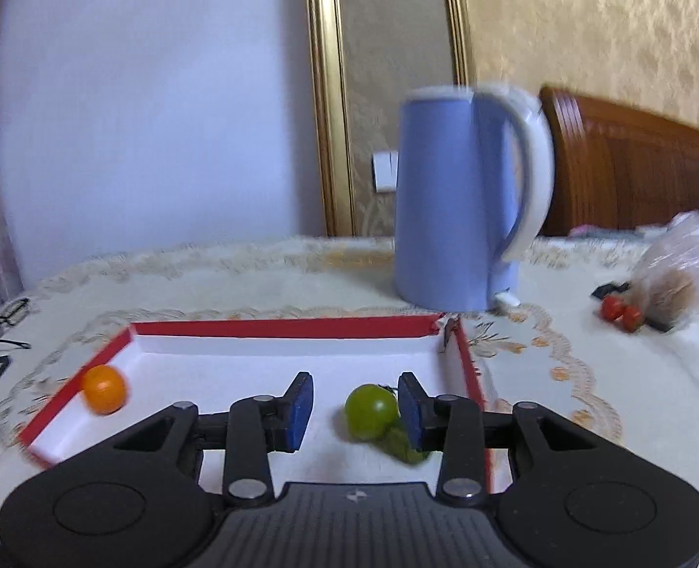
The surface at x=246, y=50 appears at a camera distance of 832 mm.
Relative to the camera, the red tray at x=282, y=327 sits at a depth of 317 mm.
From the camera, the surface at x=536, y=268 is more distant than the surface at x=416, y=125 by 124 mm.
Along the camera's viewing axis, the surface at x=491, y=402 is 243 mm out.
The z-distance from the camera to the surface at x=192, y=222 is 993 mm.
The camera sees the surface at x=157, y=38 at a depth of 787 mm.
Measured in 3D, the distance from the surface at x=536, y=268 to the red tray at x=282, y=327 is 362 mm.
Looking through the camera, the surface at x=174, y=128 is about 895 mm away.
